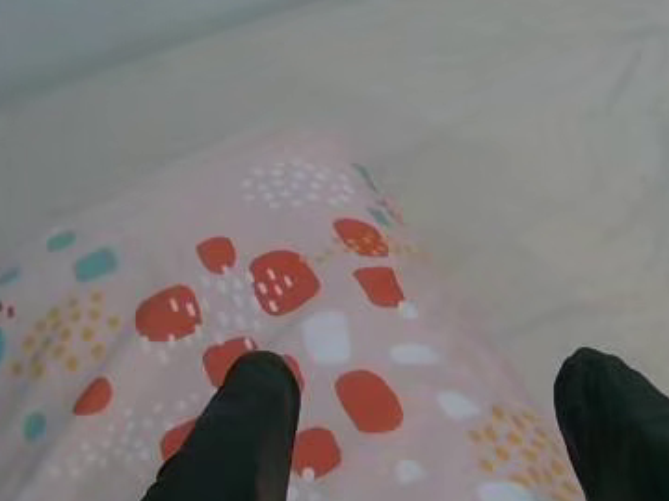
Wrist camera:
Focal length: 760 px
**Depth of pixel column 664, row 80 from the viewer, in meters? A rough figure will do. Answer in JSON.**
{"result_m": 0.68}

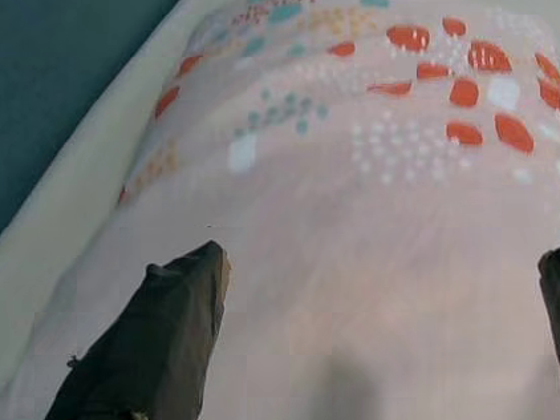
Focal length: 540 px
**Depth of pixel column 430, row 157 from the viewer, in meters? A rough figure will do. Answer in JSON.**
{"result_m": 0.27}

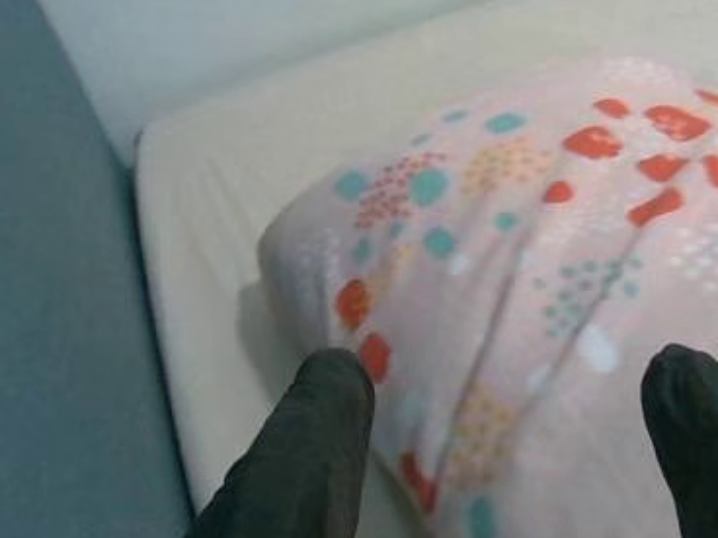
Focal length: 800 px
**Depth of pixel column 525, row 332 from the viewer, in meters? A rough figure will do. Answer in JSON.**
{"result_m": 0.39}

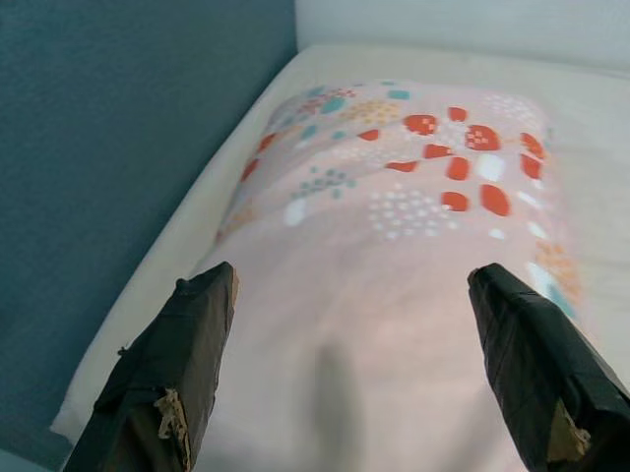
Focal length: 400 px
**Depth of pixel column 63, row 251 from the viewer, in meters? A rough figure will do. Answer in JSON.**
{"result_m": 0.40}

